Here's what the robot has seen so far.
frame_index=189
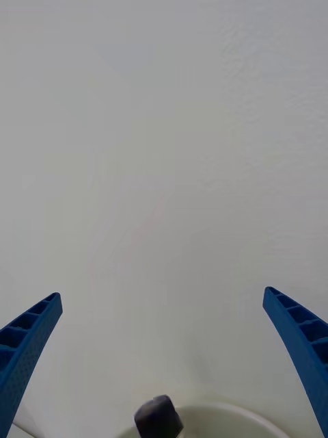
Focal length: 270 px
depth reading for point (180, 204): 8.8 inches
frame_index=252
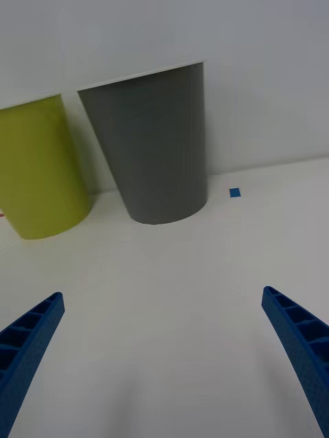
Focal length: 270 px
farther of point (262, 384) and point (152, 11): Point (152, 11)
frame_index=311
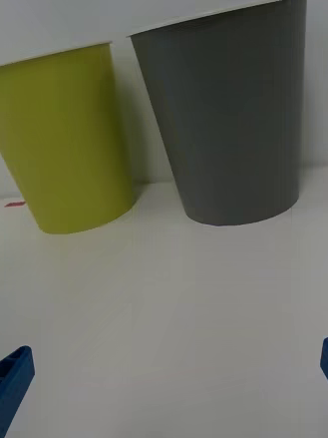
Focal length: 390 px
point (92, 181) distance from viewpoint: 21.3 inches
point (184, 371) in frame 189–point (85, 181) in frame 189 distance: 8.3 inches
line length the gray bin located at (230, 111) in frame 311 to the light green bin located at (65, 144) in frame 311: 8.6 inches
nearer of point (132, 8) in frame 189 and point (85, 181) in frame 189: Point (132, 8) in frame 189
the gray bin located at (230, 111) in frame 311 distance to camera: 16.4 inches
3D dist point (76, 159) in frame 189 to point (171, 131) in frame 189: 4.7 inches
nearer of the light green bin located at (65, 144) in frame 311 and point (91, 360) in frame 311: Point (91, 360) in frame 311
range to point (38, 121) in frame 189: 12.0 inches
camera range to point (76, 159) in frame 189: 11.1 inches
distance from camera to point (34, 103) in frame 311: 18.7 inches
